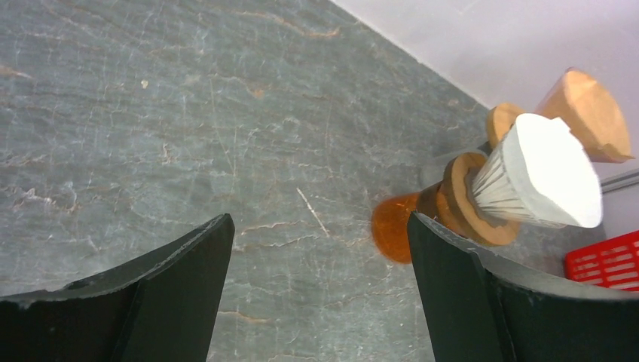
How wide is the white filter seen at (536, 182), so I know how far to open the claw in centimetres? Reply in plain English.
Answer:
To grasp the white filter seen at (536, 182), the gripper must open about 9.8 cm.
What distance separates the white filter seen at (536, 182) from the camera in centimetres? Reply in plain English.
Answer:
The estimated depth of the white filter seen at (536, 182) from the camera is 24.1 cm.
